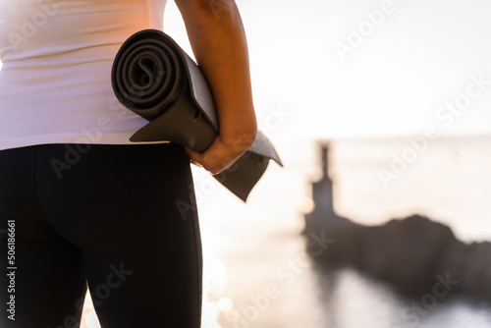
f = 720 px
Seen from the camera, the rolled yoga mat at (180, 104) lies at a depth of 136 cm.
